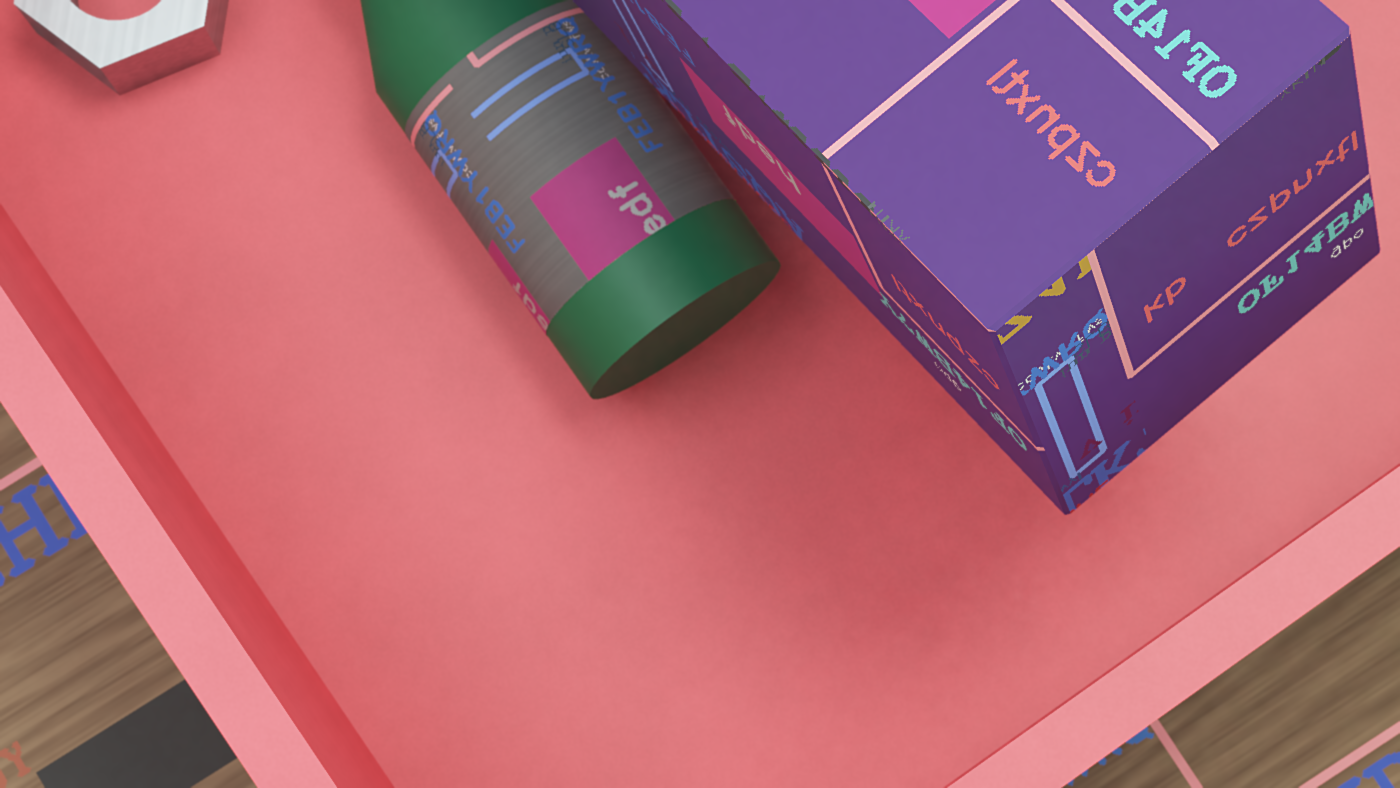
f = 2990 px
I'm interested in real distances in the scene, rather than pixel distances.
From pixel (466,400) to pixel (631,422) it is 34 millimeters.
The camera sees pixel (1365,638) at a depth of 596 millimeters.
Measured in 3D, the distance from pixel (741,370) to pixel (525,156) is 69 millimeters.
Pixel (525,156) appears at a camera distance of 566 millimeters.
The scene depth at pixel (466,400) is 603 millimeters.
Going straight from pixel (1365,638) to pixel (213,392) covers 236 millimeters.
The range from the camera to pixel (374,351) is 605 millimeters.
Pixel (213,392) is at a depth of 604 millimeters.
